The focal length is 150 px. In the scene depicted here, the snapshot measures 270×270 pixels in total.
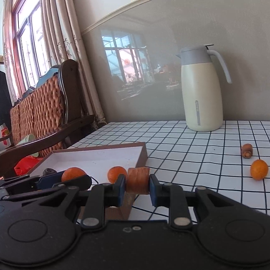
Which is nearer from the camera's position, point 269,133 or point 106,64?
point 269,133

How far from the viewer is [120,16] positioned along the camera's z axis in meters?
0.573

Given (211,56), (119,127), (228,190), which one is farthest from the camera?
(119,127)

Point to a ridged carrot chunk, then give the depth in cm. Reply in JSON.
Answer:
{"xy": [137, 180], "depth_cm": 12.7}

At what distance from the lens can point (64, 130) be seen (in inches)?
26.02

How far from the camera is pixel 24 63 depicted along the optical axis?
1.552 metres

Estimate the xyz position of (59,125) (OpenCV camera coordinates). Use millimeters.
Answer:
(-390, -51, 743)

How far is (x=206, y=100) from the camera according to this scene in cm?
42.2

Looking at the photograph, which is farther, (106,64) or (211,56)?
(106,64)

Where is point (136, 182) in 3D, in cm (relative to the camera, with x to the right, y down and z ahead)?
(0.1, 4.0, 12.7)

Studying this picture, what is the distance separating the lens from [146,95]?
687mm

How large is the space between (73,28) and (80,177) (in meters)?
0.851

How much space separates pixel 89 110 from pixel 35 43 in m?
1.260

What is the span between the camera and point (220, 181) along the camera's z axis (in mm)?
256

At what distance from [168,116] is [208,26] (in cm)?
42.6

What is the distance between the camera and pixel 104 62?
0.735 meters

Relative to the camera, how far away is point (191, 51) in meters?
0.390

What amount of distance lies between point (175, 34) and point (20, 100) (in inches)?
66.14
